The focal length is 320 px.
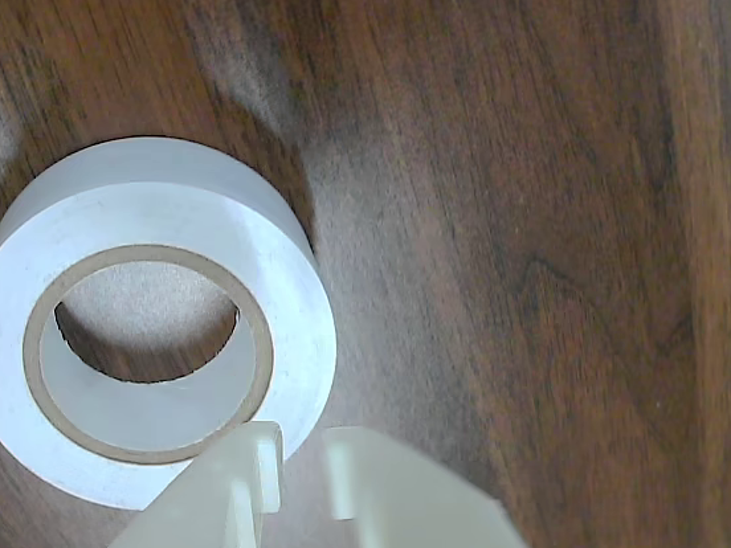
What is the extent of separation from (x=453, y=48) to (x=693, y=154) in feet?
0.460

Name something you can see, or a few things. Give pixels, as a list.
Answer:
- greyish core (148, 350)

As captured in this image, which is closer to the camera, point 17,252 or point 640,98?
point 17,252

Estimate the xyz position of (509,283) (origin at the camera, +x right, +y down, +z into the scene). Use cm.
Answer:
(7.5, 0.5, 16.7)

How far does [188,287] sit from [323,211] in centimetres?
6.8

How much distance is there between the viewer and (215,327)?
0.499 feet

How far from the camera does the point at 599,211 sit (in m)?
0.162

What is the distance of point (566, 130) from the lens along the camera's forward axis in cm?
14.9

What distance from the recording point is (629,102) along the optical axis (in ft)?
0.490

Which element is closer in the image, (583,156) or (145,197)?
(145,197)

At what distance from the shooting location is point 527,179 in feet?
0.500

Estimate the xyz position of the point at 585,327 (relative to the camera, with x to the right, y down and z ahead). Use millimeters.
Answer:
(124, 30, 180)

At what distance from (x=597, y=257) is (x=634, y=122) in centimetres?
6.7

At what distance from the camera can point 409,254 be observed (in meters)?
0.155

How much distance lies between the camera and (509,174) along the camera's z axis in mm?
151

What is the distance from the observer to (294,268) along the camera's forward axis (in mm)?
116

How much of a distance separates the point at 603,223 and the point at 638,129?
0.047m
